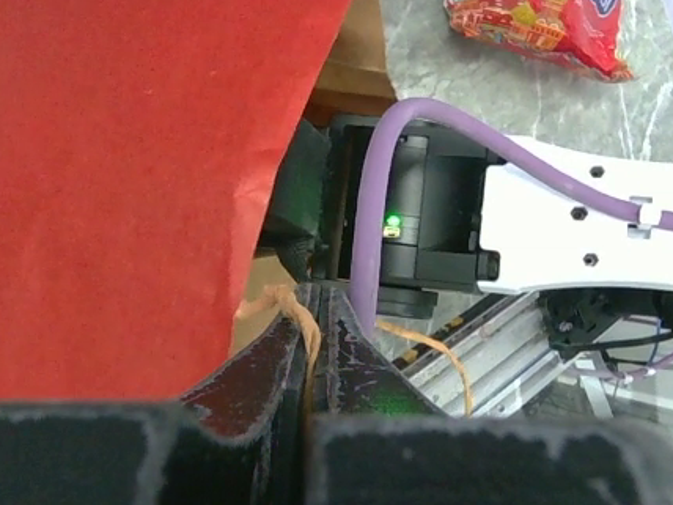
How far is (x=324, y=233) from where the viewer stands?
0.259m

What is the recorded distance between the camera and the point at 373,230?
0.177m

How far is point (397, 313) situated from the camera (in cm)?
25.9

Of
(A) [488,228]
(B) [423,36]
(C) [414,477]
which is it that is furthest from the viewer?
(B) [423,36]

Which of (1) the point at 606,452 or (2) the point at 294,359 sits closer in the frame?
(1) the point at 606,452

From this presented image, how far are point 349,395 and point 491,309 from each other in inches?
19.56

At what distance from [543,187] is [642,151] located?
0.505 meters

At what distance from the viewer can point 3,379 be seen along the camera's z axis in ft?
0.551

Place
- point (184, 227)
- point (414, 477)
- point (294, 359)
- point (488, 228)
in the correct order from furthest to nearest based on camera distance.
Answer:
1. point (488, 228)
2. point (184, 227)
3. point (294, 359)
4. point (414, 477)

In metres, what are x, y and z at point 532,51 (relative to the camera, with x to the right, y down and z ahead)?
(0.172, -0.177, 0.530)

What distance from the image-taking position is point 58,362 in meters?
0.168

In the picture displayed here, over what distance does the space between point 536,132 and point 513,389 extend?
0.800 ft

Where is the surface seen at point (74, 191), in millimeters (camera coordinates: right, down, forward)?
(-76, -18, 178)

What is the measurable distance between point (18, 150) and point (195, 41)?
0.202 feet

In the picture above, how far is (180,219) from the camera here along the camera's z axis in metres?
0.174

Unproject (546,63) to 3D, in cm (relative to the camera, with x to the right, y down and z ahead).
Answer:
(20.6, -18.6, 59.2)

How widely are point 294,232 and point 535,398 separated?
448 mm

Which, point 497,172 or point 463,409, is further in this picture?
point 463,409

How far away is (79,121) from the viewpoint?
0.598 feet

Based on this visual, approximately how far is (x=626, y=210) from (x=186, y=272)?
156mm

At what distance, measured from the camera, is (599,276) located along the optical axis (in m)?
0.225

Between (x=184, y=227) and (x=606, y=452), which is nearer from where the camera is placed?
(x=606, y=452)

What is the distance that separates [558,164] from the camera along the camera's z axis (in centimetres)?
23.2
